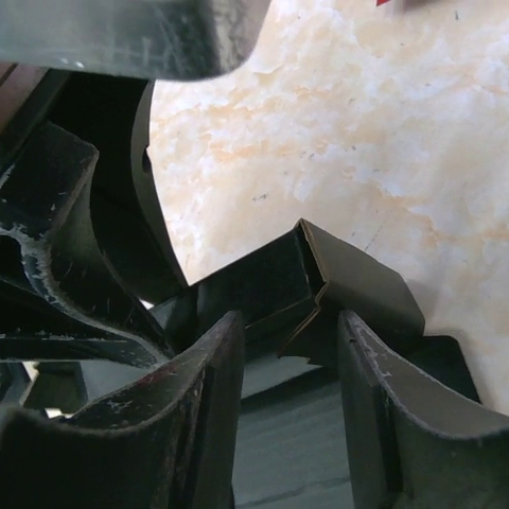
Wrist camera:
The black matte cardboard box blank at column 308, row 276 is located 1.7 cm from the end effector's fingertips.
